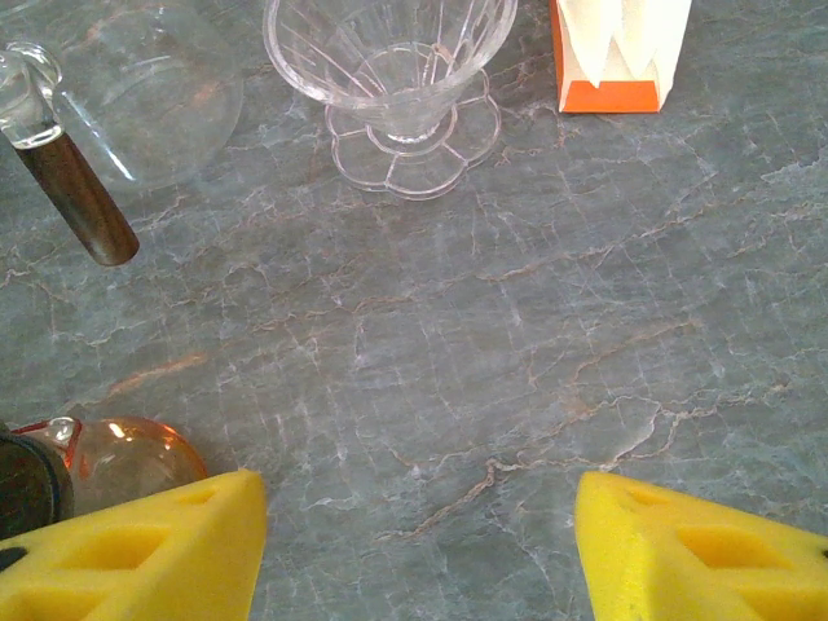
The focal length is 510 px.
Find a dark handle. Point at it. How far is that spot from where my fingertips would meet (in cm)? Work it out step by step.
Where the fingertips would meet: at (421, 496), depth ~ 9.3 cm
Dark handle: at (58, 167), depth ~ 20.8 cm
Forward = object depth - fingertip depth = 20.8 - 9.3 = 11.5 cm
Right of the fingertips ~ -15.0 cm
Down from the fingertips ~ -9.3 cm
Total distance = sqrt(forward**2 + right**2 + down**2) = sqrt(11.5**2 + (-15.0)**2 + (-9.3)**2) = 21.1 cm
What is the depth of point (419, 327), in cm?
24.9
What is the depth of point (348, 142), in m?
0.281
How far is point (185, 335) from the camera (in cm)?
26.3
